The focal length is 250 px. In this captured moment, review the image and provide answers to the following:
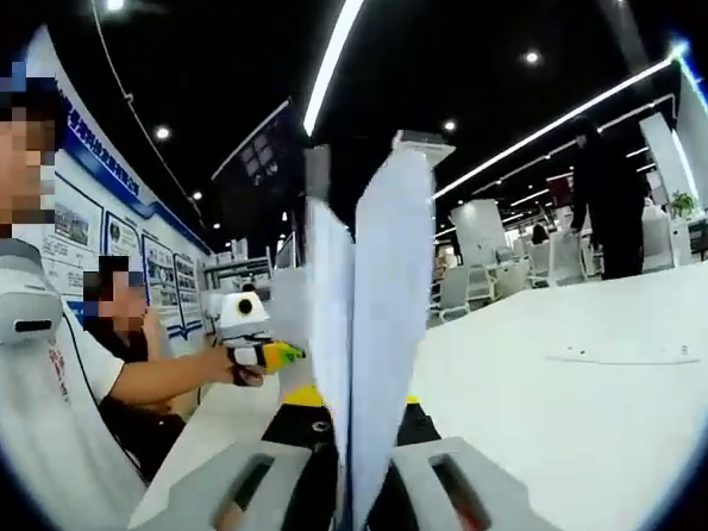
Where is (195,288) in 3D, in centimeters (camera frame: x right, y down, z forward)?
(-276.3, 40.5, 374.3)

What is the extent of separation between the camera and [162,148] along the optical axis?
2138 millimetres

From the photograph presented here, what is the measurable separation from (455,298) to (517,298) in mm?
1466

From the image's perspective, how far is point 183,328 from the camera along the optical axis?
2817 mm

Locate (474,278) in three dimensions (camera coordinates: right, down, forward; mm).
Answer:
(1719, 178, 3295)

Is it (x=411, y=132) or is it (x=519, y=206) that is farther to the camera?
(x=519, y=206)

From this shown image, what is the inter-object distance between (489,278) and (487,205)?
3404mm

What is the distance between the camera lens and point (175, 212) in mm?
3138

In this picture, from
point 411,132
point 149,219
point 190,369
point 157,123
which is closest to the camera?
point 190,369

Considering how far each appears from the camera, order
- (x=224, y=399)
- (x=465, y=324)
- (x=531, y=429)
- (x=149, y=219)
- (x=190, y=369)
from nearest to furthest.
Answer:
(x=531, y=429), (x=190, y=369), (x=224, y=399), (x=465, y=324), (x=149, y=219)

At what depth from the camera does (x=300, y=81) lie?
196.9 centimetres

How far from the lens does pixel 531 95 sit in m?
2.27

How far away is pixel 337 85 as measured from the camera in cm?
216.0

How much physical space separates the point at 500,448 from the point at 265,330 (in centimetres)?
33.2

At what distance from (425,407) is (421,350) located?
270 mm

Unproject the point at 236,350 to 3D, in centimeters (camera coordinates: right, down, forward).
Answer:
(-15.1, 11.0, 28.4)

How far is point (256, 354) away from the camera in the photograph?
275 mm

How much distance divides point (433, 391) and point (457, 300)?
2.01 m

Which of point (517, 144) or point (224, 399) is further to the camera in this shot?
point (517, 144)

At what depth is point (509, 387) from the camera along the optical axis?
0.26 meters

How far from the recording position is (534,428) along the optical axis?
160mm

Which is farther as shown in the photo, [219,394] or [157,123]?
[157,123]

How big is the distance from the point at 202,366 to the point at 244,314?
130mm
